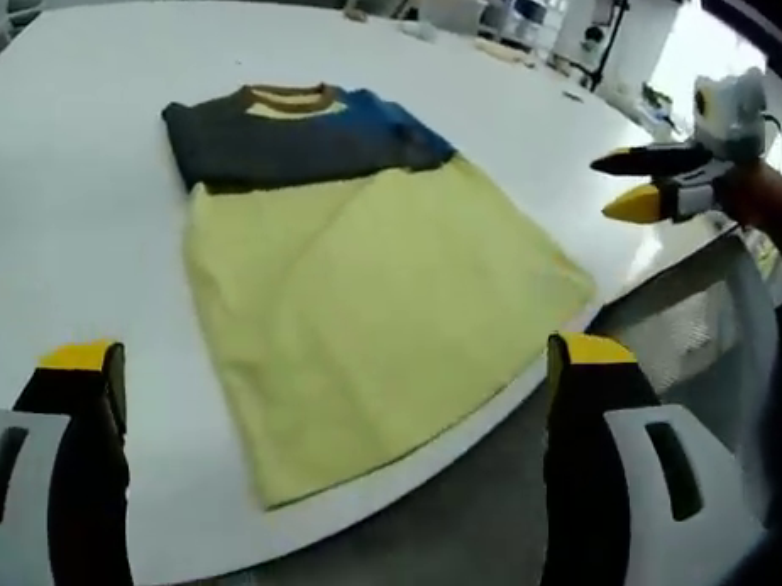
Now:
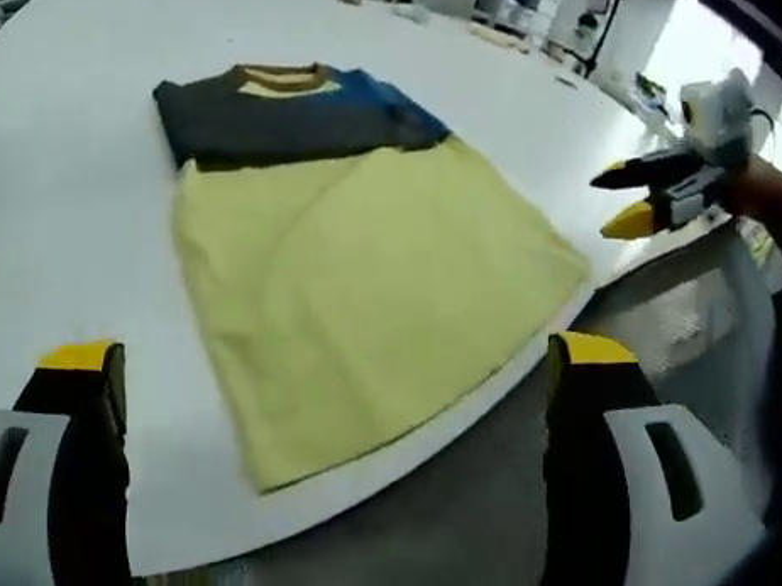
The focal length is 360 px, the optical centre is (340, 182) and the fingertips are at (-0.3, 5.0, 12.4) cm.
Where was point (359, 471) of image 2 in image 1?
[366, 486]
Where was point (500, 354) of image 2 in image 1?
[505, 373]
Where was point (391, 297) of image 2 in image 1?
[398, 320]
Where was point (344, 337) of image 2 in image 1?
[351, 361]
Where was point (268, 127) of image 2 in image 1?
[276, 150]
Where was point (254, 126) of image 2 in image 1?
[263, 148]
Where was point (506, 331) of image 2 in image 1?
[511, 350]
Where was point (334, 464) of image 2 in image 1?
[340, 481]
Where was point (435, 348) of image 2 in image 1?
[441, 368]
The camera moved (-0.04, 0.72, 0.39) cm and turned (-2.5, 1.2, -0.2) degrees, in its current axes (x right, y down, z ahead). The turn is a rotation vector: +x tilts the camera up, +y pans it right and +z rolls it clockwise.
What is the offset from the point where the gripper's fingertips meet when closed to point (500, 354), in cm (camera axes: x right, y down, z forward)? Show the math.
Match in image 1: (505, 373)
Lens distortion: too large to triangulate
Estimated depth ≈ 21.5 cm
Right of the camera ≈ 11.3 cm
Down from the camera ≈ 12.1 cm
From the fingertips = (right, down, depth) − fingertips = (11.3, 12.1, 21.5) − (-0.3, 5.0, 12.4) = (11.6, 7.1, 9.1) cm
Between the fingers? no
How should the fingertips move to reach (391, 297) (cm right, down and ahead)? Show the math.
Match in image 1: (398, 320)
Lens distortion: small
Corrected for the turn = (398, 320) rotated by (2.5, -1.2, 0.2) degrees = (389, 302)
Disparity in y = 302 − 297 = 5 px, too small to triangulate
Estimated depth ≈ 23.7 cm
Right of the camera ≈ 3.5 cm
Down from the camera ≈ 7.8 cm
From the fingertips = (right, down, depth) − fingertips = (3.5, 7.8, 23.7) − (-0.3, 5.0, 12.4) = (3.8, 2.8, 11.3) cm
Between the fingers? no
